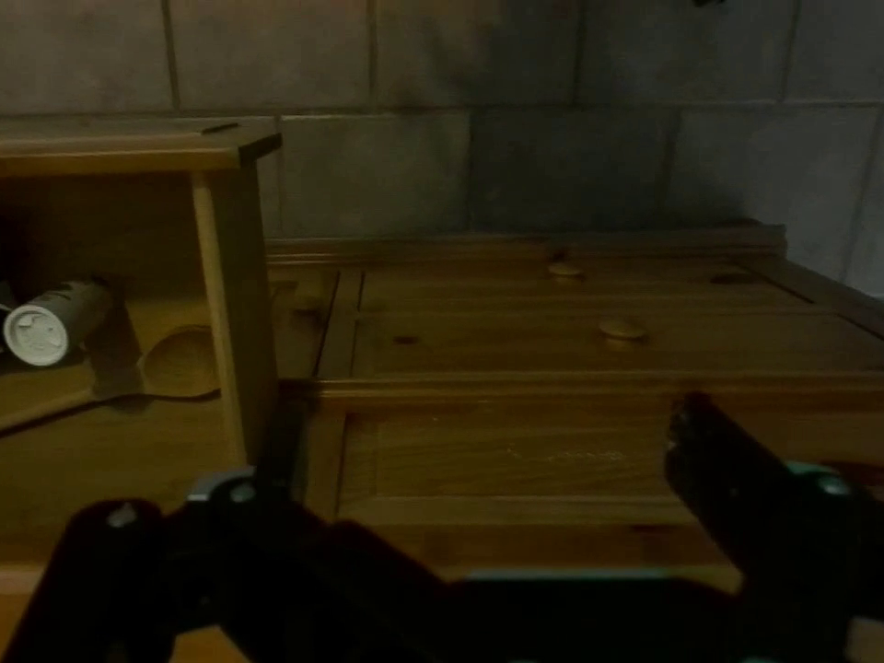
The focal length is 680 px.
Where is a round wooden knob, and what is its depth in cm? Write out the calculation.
Pixel: (623, 330)
Edges: (599, 330), (646, 330)
Span in the image = 646 − 599 = 47 px
Real span ≈ 4.8 cm
Distance from the camera = focal length × real span ÷ span in the image = 680 × 4.8 ÷ 47 = 69.4 cm
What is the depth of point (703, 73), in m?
1.017
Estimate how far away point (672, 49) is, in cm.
100.8
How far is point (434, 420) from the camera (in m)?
0.538
